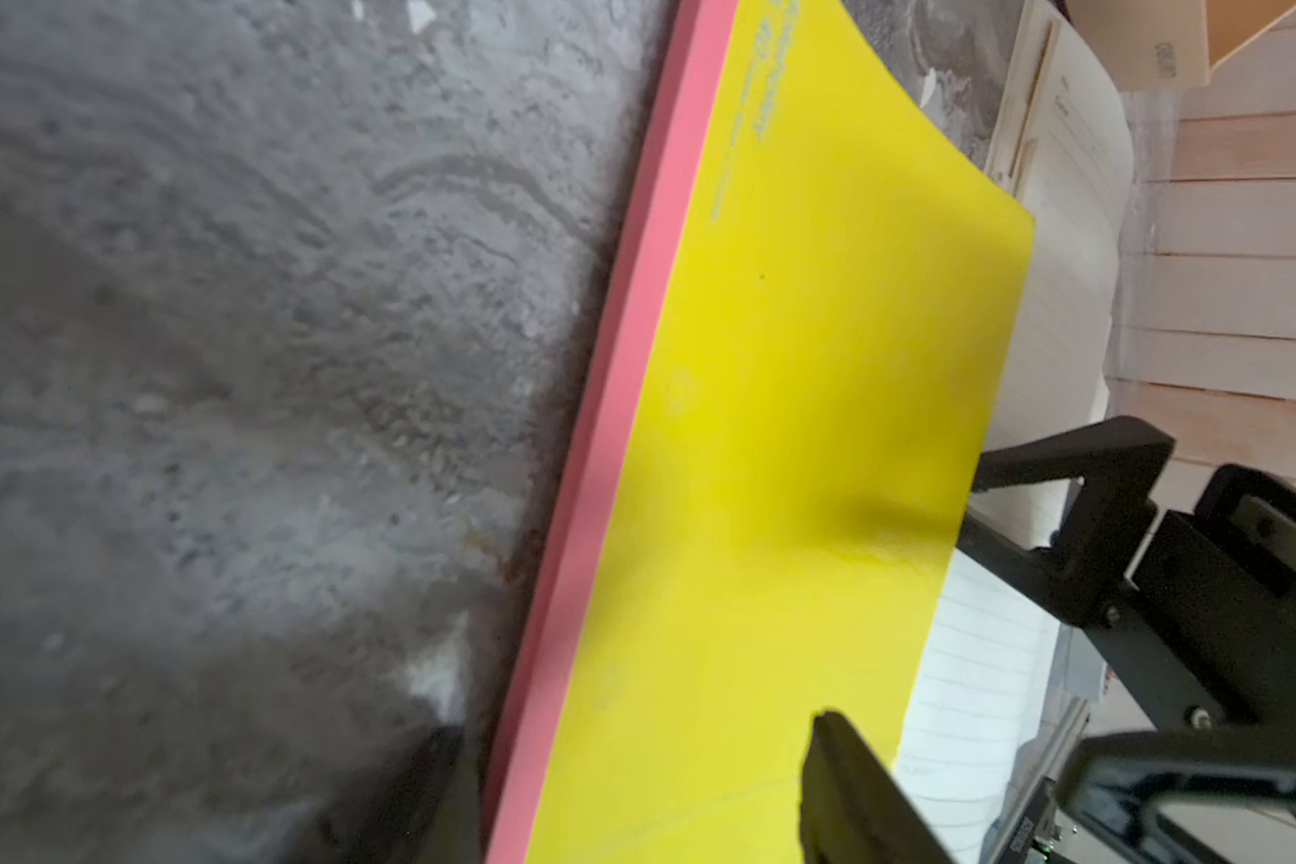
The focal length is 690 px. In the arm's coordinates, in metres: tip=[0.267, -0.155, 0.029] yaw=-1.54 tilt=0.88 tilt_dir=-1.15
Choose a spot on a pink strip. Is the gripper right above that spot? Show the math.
Pink strip: at (663, 238)
Spot straight below the gripper: (565, 697)
Error right in the picture: about 0.020 m
Error up in the picture: about 0.064 m
Picture right, in the arm's axes = (cos(yaw), sin(yaw)) = (cos(-1.54), sin(-1.54)) = (0.031, -1.000)
Picture up, in the arm's axes = (-sin(yaw), cos(yaw)) = (1.000, 0.031)
Move = error right * picture right + error up * picture up = 0.020 * (0.031, -1.000) + 0.064 * (1.000, 0.031) = (0.065, -0.018) m
New position = tip + move = (0.267, -0.155) + (0.065, -0.018) = (0.332, -0.173) m
Distance to move = sqrt(0.065^2 + (-0.018)^2) = 0.067 m
Lined up (within 0.02 m)? 0.067 >= 0.02, so no
